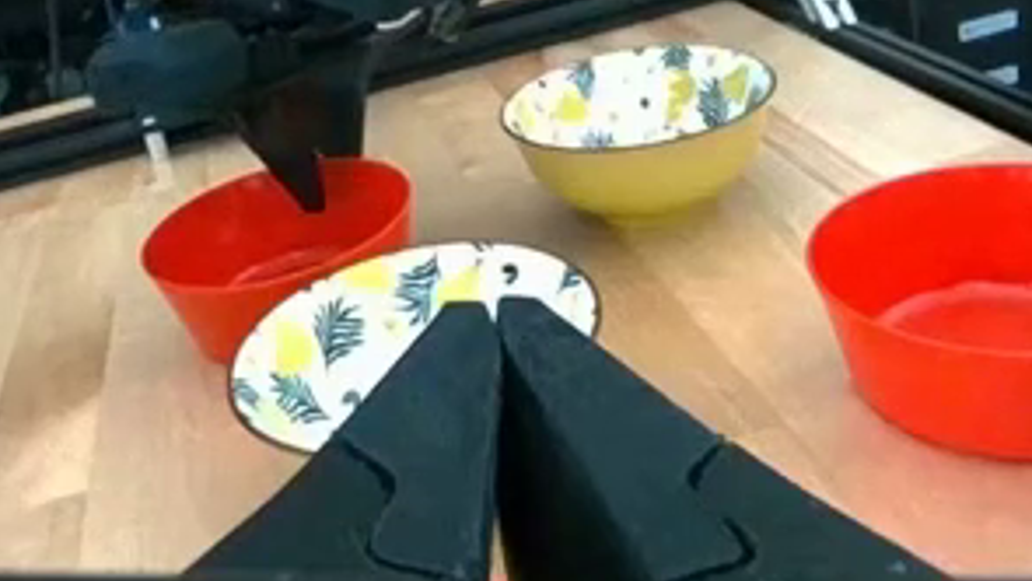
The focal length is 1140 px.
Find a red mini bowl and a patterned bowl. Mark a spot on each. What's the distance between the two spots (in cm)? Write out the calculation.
Red mini bowl: at (1030, 285), depth ≈ 39.4 cm
Patterned bowl: at (323, 348), depth ≈ 40.0 cm
Offset across the image ≈ 24.8 cm
Depth offset = 40.0 - 39.4 = 0.6 cm
Distance = √(offset across the image² + depth offset²) = √(24.8² + 0.6²) = 24.8 cm
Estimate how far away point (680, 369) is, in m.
0.405
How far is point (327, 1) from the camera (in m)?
0.468
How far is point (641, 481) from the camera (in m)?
0.069
